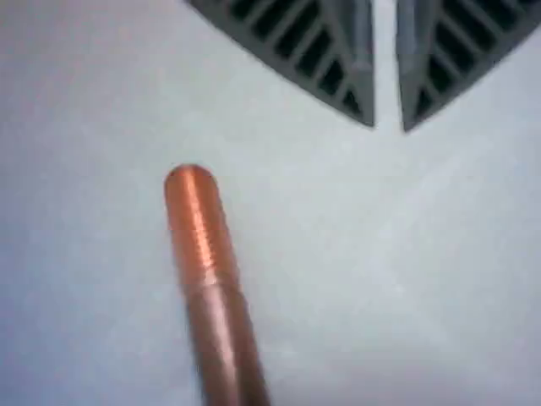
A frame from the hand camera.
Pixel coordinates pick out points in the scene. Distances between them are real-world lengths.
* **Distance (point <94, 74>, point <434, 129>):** 13 centimetres
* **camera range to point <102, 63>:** 15 centimetres
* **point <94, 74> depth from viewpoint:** 15 centimetres
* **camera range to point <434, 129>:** 14 centimetres
